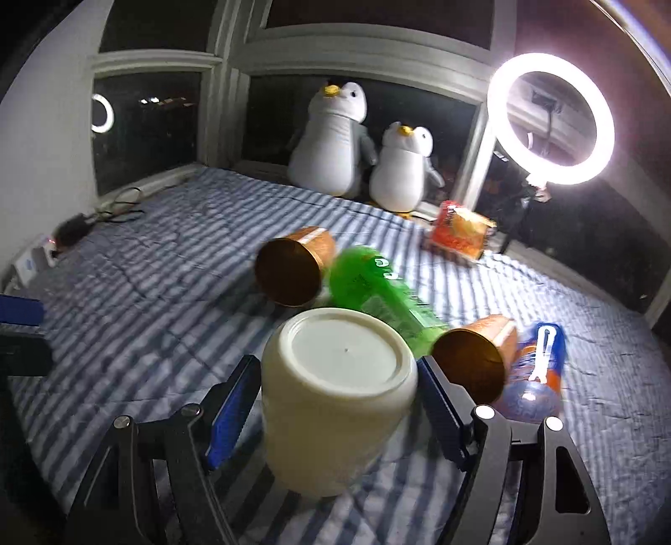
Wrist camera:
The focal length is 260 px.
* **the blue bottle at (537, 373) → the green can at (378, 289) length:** 16.1 centimeters.
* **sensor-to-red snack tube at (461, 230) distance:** 37.9 centimeters.
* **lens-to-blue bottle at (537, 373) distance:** 16.1 centimeters.
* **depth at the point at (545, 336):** 20.1 centimeters.
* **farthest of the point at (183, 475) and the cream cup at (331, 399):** The cream cup at (331, 399).
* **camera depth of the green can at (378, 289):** 21.8 centimeters.
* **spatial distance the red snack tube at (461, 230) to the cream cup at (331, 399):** 38.4 centimeters.
